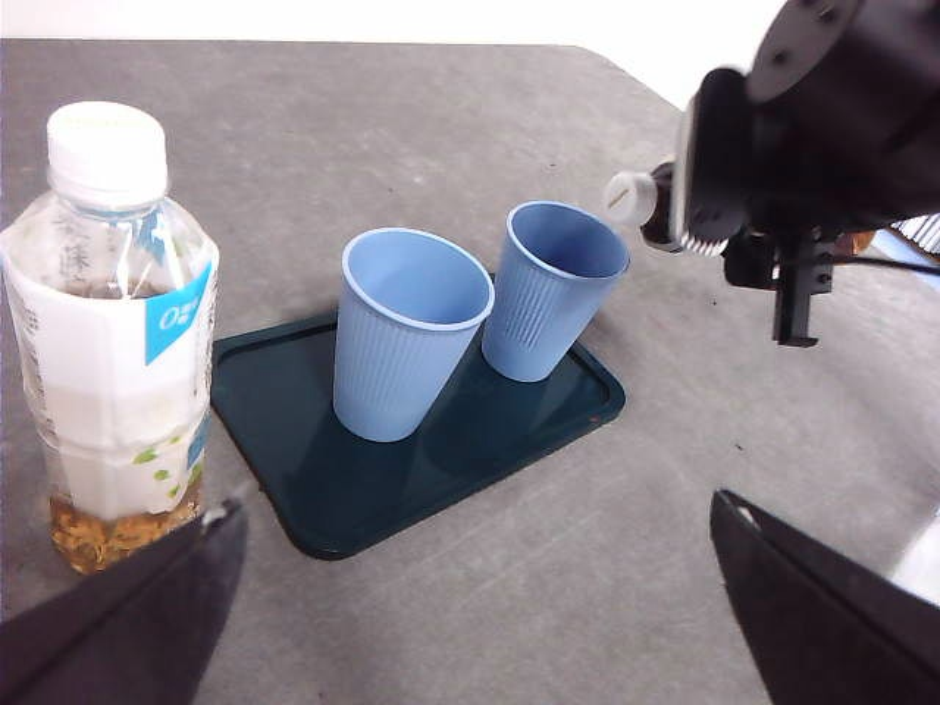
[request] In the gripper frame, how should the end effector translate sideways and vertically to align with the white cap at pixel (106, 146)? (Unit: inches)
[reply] left: 4.1 inches / up: 2.4 inches
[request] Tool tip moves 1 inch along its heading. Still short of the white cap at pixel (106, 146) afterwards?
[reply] yes
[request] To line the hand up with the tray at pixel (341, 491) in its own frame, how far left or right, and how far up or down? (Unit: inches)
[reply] left: 3.1 inches / down: 5.1 inches
